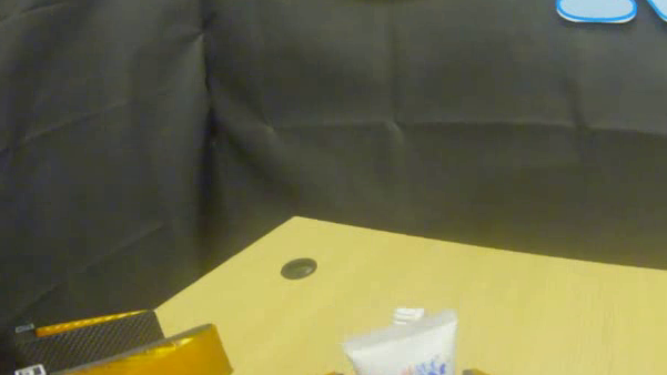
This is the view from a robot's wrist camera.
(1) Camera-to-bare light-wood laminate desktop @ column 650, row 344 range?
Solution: 21.5 centimetres
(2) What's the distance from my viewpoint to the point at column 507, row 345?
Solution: 29.1 centimetres
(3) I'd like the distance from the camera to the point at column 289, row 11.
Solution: 64.6 centimetres
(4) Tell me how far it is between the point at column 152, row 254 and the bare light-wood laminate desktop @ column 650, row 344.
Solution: 98.6 centimetres
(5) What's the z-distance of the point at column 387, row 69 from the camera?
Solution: 56.9 centimetres
